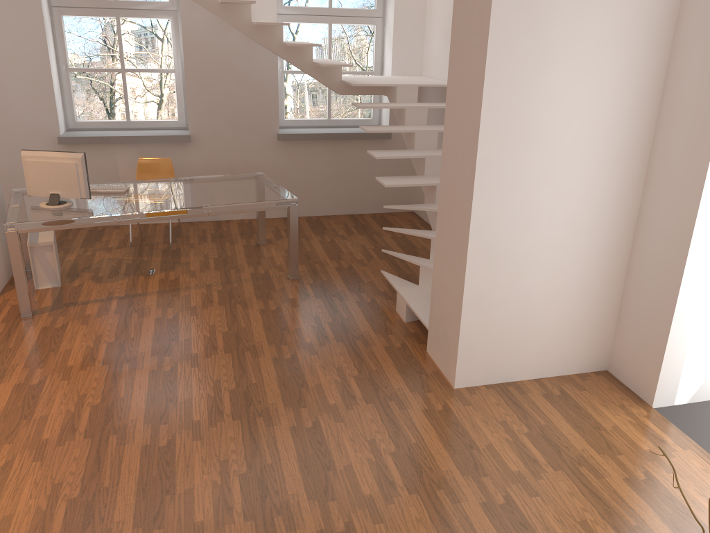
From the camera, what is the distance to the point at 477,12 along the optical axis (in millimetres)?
3270

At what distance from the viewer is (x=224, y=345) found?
4.38 meters

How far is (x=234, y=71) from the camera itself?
261 inches

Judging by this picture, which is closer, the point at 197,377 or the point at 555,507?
the point at 555,507

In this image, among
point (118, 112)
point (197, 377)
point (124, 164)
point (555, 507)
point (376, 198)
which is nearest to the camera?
point (555, 507)

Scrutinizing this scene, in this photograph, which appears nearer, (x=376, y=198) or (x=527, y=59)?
(x=527, y=59)

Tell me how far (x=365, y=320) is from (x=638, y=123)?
2355mm

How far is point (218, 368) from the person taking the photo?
4.07 metres

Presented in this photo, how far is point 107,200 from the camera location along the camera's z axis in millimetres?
5087

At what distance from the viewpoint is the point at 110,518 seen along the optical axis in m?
2.82

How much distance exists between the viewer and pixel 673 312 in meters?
3.56

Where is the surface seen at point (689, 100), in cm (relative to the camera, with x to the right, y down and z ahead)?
(182, -90, 334)

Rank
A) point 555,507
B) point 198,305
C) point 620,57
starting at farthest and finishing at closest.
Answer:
point 198,305 > point 620,57 > point 555,507

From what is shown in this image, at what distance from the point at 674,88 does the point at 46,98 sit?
574cm

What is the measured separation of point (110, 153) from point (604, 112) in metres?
5.13

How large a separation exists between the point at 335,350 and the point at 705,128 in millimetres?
2624

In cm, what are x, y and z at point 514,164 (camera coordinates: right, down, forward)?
(90, -57, 346)

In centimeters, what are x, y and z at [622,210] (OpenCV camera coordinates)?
(163, -34, 376)

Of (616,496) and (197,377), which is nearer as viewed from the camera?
(616,496)

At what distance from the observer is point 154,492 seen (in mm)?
2983

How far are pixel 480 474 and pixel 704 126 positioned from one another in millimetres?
2177

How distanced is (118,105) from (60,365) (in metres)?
5.35

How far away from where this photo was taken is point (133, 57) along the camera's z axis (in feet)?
27.0
